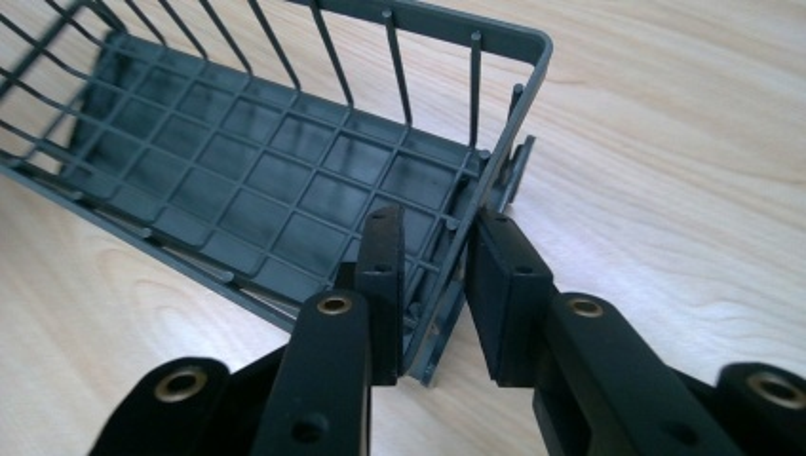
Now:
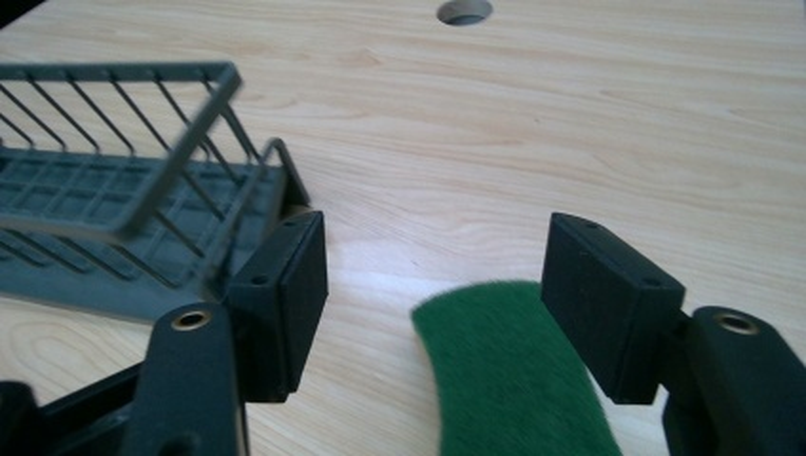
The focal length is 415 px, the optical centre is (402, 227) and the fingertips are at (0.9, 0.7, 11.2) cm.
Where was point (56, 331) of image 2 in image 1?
[178, 303]
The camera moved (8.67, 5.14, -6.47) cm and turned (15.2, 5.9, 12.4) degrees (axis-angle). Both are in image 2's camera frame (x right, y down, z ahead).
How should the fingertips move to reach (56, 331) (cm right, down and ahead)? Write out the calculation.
In image 1: (178, 303)
Lens distortion: small
Without the rotation = (178, 303) rotated by (-15.2, -5.9, -12.4) degrees = (129, 497)
Parallax in y = 497 - 331 = 166 px
Pixels from centre = 497 - 227 = 270 px
Depth = (focal length * move down - pixels from centre * move ahead) / parallax = (415 * 5.14 - 270 * (-6.47)) / 166 = (2133.1 - (-1746.9)) / 166 = 3880 / 166 = 23.4 cm
Right of the camera ≈ -19.8 cm
Down from the camera ≈ 5.9 cm
Offset = (right, down, depth) - fingertips = (-19.8, 5.9, 23.4) - (0.9, 0.7, 11.2) = (-20.7, 5.2, 12.2) cm
Would closing now pinch that exact spot? no
